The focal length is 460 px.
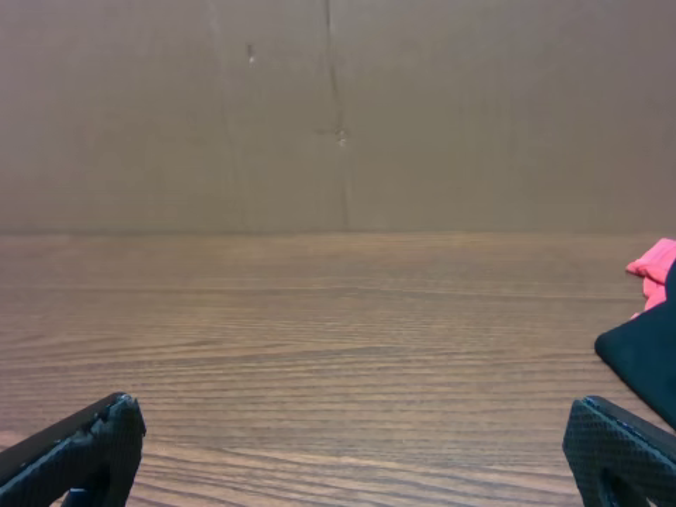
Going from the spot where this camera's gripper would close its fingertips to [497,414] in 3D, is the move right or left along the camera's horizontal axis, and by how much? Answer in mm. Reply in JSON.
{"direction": "right", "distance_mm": 112}

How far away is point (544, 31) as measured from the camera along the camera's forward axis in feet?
1.618

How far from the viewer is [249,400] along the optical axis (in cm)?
36.2

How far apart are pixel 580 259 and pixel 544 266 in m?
0.047

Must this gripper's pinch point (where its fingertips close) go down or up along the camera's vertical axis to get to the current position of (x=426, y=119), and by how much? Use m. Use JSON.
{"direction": "up", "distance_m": 0.200}

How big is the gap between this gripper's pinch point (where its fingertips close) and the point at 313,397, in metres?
0.276

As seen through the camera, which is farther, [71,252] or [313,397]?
[71,252]

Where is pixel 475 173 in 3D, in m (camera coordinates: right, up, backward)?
(0.176, 0.102, -0.577)

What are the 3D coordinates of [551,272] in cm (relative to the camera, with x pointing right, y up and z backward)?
(23.7, -2.1, -49.9)

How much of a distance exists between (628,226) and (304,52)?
0.463m

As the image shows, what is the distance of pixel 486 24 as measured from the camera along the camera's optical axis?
0.500 m

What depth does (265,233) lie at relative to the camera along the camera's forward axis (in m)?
0.669

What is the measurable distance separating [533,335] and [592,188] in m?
0.264

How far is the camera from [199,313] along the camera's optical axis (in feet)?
1.598

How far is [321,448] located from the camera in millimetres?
315

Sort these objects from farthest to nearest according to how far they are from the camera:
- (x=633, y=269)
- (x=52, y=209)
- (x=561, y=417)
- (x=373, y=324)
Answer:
(x=52, y=209) → (x=633, y=269) → (x=373, y=324) → (x=561, y=417)

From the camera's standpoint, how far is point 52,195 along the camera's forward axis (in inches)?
27.74

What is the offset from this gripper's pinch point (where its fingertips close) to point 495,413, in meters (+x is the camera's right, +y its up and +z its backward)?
(0.111, -0.081, -0.232)

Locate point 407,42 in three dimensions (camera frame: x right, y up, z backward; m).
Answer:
(0.081, 0.243, -0.522)

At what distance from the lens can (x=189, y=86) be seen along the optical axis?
58.9 centimetres

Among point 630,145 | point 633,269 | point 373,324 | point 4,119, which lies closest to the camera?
point 373,324

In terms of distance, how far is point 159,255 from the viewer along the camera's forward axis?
628 mm

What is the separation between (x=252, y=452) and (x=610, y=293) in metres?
0.373

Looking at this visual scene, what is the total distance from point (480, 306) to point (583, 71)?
0.975ft

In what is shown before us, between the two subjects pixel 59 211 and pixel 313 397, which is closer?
pixel 313 397

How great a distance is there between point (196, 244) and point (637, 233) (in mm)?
589

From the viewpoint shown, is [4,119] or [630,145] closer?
[630,145]
